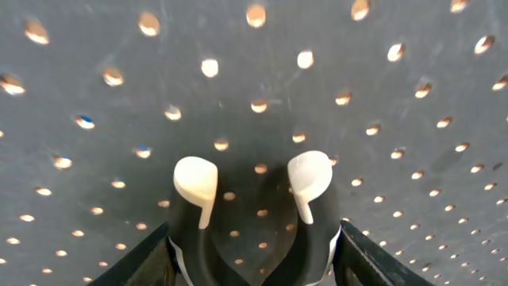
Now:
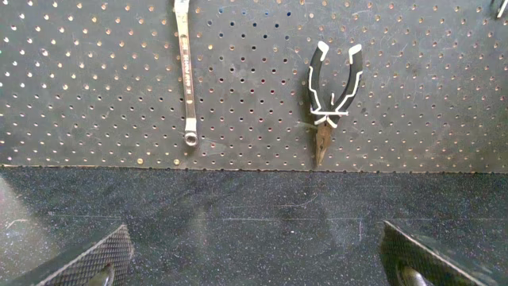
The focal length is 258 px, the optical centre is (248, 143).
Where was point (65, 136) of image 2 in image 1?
out of view
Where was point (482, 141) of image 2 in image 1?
out of view
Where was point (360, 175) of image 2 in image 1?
out of view
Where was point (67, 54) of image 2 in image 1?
out of view
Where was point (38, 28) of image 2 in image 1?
out of view
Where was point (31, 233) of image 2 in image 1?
out of view
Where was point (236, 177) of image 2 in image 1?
out of view
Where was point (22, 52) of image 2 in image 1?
out of view
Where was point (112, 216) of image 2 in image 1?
out of view
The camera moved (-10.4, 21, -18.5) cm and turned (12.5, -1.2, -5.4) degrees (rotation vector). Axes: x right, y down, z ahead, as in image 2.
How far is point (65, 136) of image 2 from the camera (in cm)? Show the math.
In image 1: out of view, so can't triangulate
Depth: about 34.8 cm
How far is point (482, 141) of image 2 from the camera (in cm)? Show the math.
In image 1: out of view, so can't triangulate
Depth: about 36.8 cm
